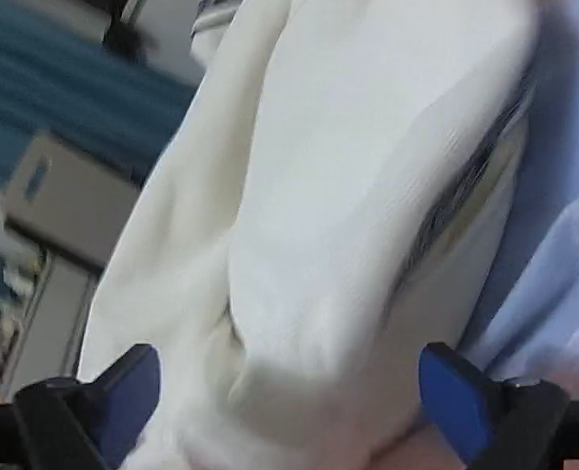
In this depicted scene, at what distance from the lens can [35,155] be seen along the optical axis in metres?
1.558

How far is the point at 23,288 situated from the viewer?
186.1cm

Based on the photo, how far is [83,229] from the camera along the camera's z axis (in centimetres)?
155.1

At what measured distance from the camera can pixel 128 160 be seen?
2.105 m

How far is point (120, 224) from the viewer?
164.2cm

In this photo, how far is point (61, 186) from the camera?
156.9 centimetres

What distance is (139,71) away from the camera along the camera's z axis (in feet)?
6.206

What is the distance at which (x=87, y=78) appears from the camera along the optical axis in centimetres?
187.9

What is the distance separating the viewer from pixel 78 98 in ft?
6.345
